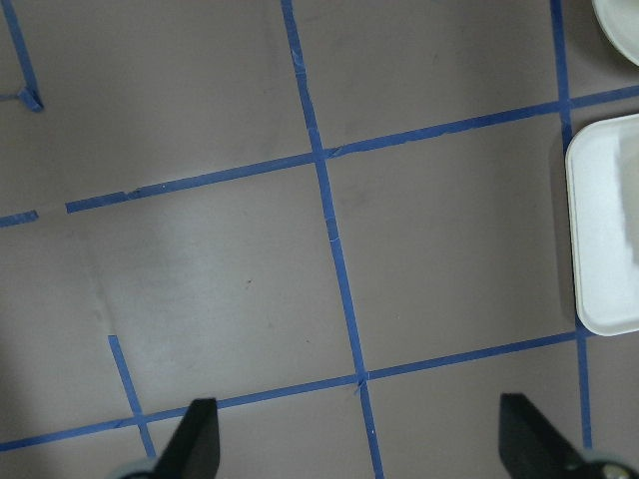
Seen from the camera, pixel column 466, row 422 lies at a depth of 51.7 cm.
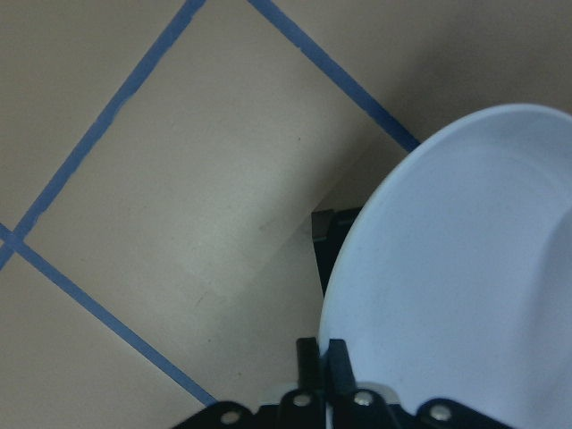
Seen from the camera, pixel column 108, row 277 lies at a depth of 30.5 cm.
